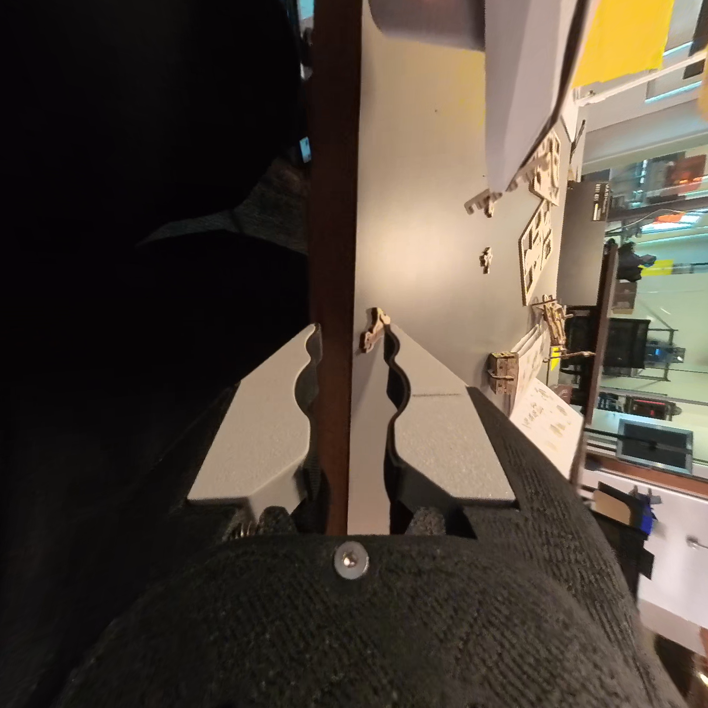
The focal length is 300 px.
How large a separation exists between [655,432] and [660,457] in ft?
0.448

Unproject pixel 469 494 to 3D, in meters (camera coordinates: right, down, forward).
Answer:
(0.025, 0.030, 0.064)

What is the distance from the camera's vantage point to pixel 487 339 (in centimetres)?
29.1

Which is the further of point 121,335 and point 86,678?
point 121,335

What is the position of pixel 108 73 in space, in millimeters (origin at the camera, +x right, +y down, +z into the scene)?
(-116, -133, 141)

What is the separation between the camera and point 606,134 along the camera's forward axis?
3971mm

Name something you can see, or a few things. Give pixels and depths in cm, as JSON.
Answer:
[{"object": "toothed strip", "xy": [481, 203], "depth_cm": 24.4}]

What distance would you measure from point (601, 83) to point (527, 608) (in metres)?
4.792

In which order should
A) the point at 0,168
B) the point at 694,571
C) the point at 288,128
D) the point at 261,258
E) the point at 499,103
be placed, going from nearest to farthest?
the point at 499,103 → the point at 0,168 → the point at 261,258 → the point at 288,128 → the point at 694,571

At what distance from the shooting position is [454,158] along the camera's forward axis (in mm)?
202

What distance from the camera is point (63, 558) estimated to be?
11.9 centimetres

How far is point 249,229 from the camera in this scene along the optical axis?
795mm

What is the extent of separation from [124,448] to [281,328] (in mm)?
110

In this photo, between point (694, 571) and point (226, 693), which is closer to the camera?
point (226, 693)

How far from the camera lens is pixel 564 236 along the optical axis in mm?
633

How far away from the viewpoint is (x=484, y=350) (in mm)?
288

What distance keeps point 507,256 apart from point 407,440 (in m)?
0.308

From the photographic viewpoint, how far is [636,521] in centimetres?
202.6
